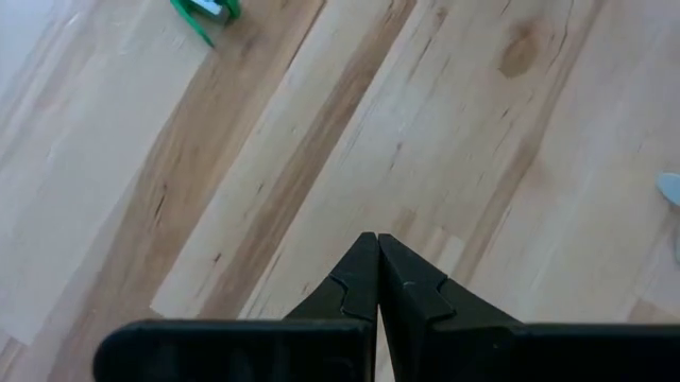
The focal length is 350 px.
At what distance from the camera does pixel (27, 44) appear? 19.3 cm.
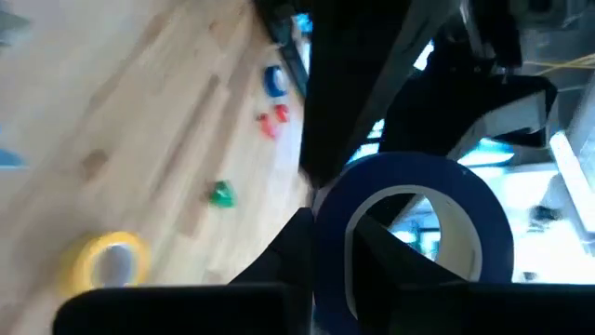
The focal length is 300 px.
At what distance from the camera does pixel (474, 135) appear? 12.2 cm.
